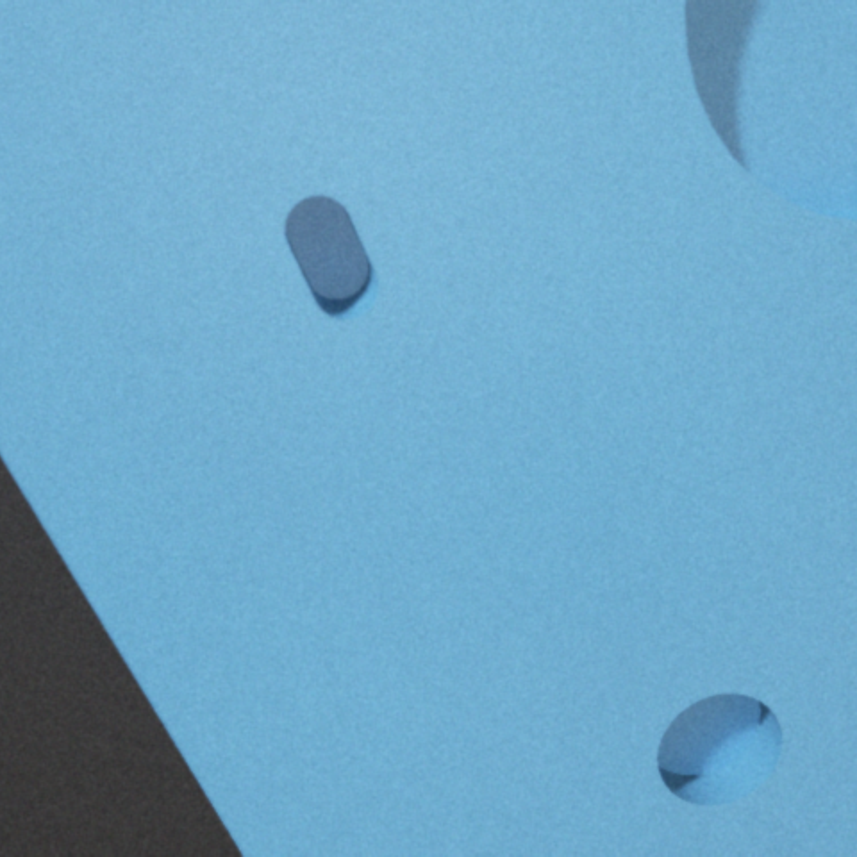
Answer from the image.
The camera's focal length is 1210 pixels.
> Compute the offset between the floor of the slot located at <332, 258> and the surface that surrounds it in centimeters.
1.0
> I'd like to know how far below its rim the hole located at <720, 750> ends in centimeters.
0.7
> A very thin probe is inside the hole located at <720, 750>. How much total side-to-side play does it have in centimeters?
1.7
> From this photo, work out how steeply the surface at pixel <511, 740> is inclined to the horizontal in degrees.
0
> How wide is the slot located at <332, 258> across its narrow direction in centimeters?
0.7
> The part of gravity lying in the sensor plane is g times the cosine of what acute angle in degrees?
69
